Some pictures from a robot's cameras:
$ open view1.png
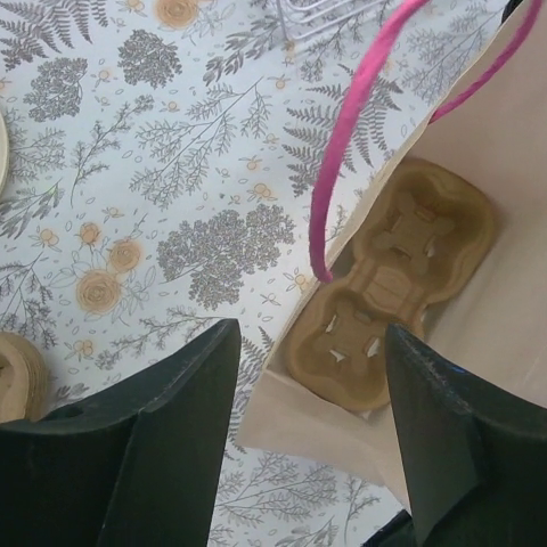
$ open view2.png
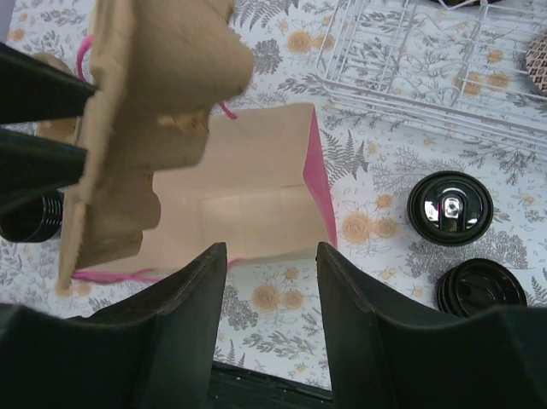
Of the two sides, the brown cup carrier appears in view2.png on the left.
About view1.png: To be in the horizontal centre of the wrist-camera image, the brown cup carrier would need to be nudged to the left.
